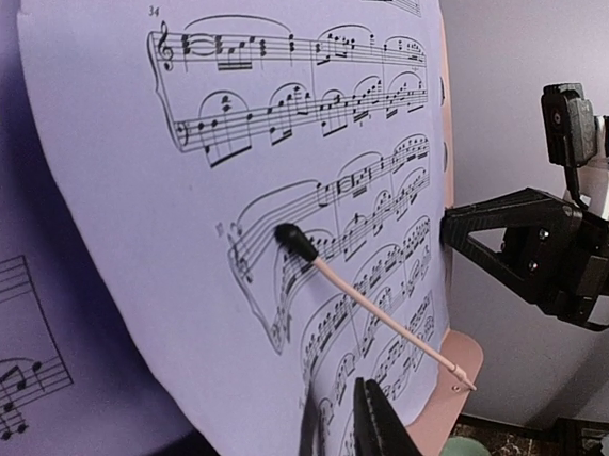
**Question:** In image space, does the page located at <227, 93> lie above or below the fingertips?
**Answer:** Above

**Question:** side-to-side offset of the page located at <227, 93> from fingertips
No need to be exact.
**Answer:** 1 inch left

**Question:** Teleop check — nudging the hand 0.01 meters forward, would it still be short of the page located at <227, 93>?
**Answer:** Yep

